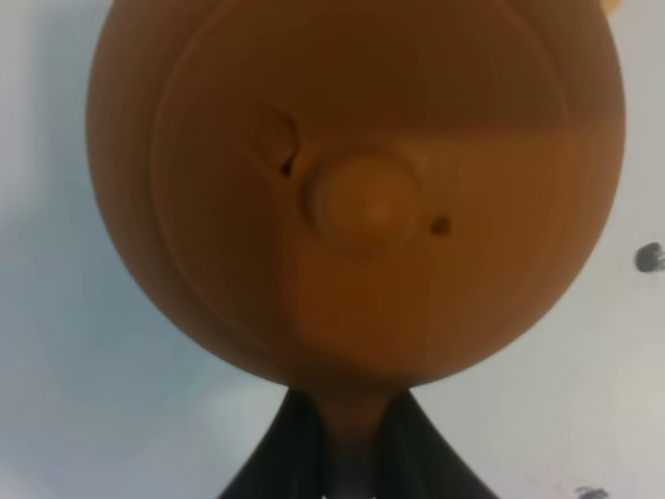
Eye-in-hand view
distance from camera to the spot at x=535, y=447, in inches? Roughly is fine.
9 inches
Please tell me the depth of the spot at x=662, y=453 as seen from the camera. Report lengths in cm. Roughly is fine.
21 centimetres
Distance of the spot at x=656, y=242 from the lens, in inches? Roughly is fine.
8 inches
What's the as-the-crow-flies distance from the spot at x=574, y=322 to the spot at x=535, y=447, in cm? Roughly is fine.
5 centimetres
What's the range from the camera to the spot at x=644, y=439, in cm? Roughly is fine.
21 centimetres
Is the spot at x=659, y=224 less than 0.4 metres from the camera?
yes
